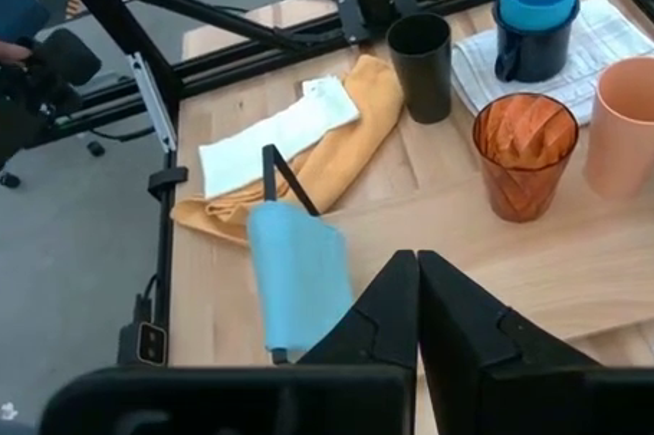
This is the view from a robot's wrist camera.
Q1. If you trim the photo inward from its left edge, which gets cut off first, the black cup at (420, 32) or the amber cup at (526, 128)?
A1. The black cup

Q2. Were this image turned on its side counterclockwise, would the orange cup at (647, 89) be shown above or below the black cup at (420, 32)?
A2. Above

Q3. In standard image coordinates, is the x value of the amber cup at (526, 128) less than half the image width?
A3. No

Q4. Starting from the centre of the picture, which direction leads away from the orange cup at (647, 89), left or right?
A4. Left

